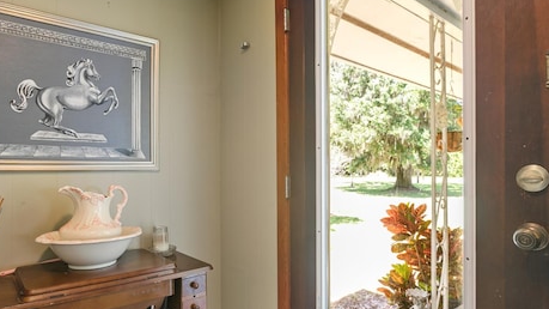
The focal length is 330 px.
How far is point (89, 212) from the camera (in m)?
1.350
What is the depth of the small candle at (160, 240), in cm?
166.2
